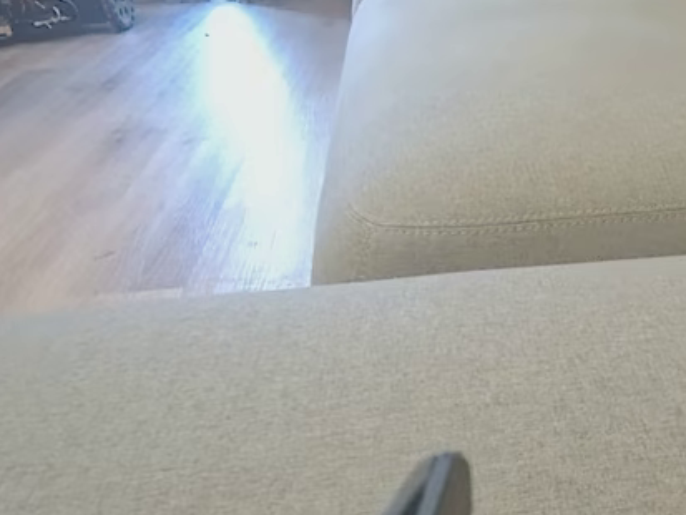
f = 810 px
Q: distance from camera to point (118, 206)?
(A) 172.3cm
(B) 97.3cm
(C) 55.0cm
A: A
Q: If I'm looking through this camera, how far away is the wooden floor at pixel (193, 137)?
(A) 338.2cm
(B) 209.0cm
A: B
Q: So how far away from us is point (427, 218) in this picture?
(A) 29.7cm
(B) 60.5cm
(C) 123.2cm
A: B
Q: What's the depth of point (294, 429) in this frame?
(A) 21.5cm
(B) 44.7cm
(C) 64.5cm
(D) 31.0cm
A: D
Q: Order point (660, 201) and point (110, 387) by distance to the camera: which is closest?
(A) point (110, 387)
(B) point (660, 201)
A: A
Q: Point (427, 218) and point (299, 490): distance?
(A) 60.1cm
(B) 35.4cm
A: B
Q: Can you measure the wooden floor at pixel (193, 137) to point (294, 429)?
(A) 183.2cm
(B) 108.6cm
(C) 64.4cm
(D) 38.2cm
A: A
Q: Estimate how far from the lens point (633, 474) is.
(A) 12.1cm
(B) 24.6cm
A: B
